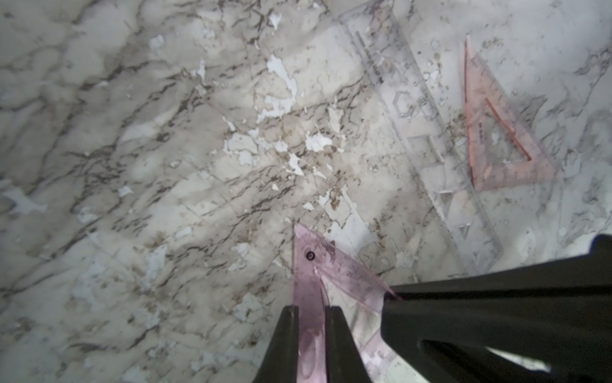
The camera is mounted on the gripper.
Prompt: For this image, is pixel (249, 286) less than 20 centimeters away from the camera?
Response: Yes.

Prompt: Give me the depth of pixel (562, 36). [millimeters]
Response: 142

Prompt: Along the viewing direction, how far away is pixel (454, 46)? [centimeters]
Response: 11.8

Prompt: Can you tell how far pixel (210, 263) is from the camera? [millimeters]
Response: 85

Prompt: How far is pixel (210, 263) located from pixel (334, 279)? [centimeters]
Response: 5.4

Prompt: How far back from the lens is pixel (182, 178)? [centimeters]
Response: 8.2

